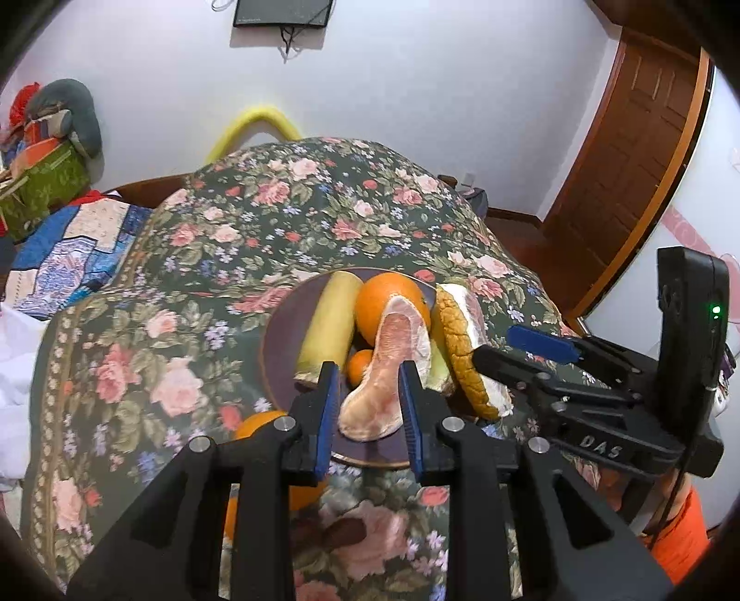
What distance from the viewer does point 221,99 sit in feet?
2.999

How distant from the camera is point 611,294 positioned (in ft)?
3.227

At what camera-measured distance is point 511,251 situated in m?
1.682

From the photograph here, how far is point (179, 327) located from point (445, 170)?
67.02 inches

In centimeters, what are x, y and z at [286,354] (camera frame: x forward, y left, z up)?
(21.6, 6.7, -4.5)

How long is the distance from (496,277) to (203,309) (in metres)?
0.367

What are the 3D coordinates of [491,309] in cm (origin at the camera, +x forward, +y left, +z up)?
(31.1, -14.2, -1.3)

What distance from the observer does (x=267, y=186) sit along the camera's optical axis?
45.6cm

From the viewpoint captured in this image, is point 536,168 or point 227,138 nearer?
point 227,138

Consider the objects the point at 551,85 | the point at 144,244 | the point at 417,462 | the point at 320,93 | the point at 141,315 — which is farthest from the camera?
the point at 551,85

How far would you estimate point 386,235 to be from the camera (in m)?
0.449

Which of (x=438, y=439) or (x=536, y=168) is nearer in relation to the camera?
(x=438, y=439)

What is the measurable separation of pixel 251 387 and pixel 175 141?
140.5 cm

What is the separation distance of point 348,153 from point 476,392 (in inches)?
20.67

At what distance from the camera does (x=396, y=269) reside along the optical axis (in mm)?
365

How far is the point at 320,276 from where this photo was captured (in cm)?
27.6

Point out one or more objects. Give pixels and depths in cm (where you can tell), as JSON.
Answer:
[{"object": "counter", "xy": [194, 259], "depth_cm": 32.7}, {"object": "dark plate", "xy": [278, 352], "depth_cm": 21.4}, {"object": "smaller pomelo wedge", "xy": [393, 365]}, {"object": "orange", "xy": [374, 299], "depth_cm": 21.2}]

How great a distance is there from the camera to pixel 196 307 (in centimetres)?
23.2
